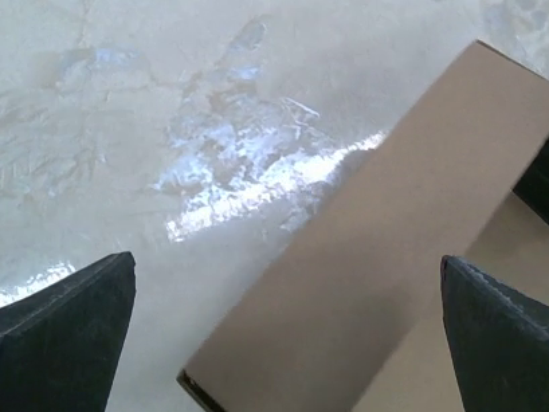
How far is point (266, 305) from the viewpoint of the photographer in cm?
17.6

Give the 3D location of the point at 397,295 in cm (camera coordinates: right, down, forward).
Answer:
(4.2, 3.0, 17.5)

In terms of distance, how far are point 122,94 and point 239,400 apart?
187 mm

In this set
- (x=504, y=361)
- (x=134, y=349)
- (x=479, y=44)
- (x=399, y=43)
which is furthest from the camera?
(x=399, y=43)

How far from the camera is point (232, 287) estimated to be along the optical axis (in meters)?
0.280

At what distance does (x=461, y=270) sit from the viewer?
12.9 cm

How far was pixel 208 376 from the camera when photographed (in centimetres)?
16.8

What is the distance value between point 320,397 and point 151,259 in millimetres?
141

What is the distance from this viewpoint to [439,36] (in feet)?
1.053

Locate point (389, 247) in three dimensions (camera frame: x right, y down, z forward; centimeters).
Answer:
(4.0, 1.4, 18.0)

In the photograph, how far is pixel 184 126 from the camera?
0.289 m

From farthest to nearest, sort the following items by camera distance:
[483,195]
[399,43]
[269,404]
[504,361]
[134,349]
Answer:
[399,43], [134,349], [483,195], [269,404], [504,361]

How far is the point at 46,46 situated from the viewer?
28.6cm

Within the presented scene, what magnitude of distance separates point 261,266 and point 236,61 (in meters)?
0.117

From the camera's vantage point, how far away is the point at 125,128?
285mm

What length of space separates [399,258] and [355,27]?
0.186 meters

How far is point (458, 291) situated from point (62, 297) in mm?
92

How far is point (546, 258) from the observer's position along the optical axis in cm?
29.9

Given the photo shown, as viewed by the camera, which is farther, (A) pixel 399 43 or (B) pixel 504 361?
(A) pixel 399 43

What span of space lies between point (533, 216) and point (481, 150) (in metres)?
0.134

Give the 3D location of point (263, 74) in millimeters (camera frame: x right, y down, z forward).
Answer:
(-6, -76, 300)

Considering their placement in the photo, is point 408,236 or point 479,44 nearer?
point 408,236
